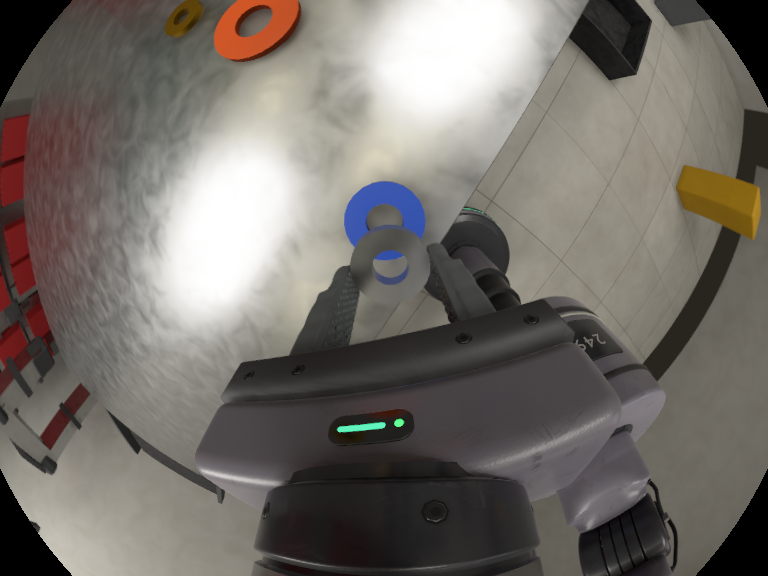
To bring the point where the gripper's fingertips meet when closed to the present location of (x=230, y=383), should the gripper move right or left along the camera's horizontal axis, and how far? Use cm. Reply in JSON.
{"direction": "left", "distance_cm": 6.0}

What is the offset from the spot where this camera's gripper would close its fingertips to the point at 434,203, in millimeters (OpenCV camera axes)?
(57, -92, 119)

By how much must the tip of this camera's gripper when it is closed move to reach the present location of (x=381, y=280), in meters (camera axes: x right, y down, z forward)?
(-0.008, 0.008, -0.001)

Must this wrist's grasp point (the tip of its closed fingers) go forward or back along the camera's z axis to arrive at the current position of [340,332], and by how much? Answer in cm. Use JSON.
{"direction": "back", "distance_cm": 5.6}

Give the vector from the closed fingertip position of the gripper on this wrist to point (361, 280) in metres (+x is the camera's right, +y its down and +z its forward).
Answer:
(-0.022, 0.008, -0.005)

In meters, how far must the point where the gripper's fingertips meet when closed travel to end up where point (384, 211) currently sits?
0.150

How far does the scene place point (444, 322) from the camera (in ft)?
4.796

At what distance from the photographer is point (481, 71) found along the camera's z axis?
221mm

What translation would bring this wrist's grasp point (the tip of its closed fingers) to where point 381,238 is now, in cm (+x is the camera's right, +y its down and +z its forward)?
(-0.7, -1.9, -1.9)

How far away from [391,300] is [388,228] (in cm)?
5.3

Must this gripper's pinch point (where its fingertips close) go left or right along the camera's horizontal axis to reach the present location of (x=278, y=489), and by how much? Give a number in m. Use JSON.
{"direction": "left", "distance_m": 0.026}

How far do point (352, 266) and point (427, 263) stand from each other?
0.052 metres

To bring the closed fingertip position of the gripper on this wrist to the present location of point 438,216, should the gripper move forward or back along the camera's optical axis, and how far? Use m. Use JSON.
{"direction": "forward", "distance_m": 0.126}

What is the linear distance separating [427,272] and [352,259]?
53mm

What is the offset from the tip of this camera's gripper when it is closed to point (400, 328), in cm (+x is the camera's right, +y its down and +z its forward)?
(9.1, 25.1, 129.9)

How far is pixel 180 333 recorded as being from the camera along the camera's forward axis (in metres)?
0.415

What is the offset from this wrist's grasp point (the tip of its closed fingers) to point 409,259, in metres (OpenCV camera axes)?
(0.012, -0.006, -0.012)

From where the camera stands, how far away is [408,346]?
0.232 ft

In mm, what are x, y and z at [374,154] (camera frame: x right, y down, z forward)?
(-11, -160, 278)

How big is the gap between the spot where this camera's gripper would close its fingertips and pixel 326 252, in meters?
0.176
